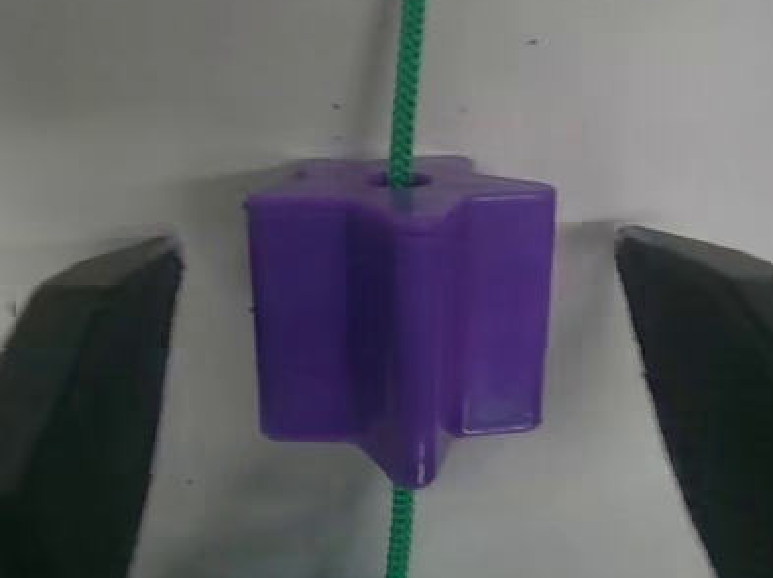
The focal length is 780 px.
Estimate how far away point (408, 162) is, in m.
0.10
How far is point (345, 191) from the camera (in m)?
0.09
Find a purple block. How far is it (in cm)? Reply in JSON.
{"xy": [402, 297], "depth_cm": 8.0}
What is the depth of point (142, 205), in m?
0.10
